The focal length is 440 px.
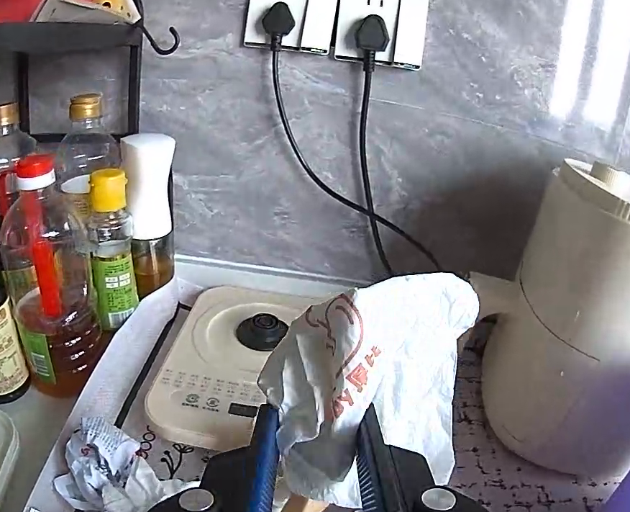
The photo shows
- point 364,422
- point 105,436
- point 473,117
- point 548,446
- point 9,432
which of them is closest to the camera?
point 364,422

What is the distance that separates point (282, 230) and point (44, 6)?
348 mm

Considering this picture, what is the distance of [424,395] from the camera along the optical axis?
0.127 meters

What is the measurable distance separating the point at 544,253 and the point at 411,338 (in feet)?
0.918

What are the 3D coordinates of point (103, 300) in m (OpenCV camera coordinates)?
(-0.210, 0.040, 0.403)

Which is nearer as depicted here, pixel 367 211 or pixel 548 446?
pixel 548 446

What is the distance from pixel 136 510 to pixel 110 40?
0.386 m

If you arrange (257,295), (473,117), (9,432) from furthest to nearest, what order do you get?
(257,295), (473,117), (9,432)

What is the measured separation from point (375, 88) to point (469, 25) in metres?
0.124

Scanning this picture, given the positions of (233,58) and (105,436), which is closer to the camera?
(105,436)

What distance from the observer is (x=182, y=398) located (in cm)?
34.9

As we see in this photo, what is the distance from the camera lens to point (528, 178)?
456 millimetres

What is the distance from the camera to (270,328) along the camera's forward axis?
0.431m

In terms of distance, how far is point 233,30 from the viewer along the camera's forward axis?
0.411 m

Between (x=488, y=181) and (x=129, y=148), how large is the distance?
376 mm

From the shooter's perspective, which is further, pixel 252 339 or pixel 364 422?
pixel 252 339

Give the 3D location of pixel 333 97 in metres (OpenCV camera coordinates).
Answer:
(0.019, -0.164, 0.438)

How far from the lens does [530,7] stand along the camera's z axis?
1.229 feet

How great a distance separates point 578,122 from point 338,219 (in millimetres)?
303

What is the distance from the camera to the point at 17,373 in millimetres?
336

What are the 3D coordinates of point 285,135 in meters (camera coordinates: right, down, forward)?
(-0.029, -0.124, 0.442)

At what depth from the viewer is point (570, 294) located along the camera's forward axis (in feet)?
0.991

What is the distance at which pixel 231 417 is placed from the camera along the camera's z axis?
1.118ft
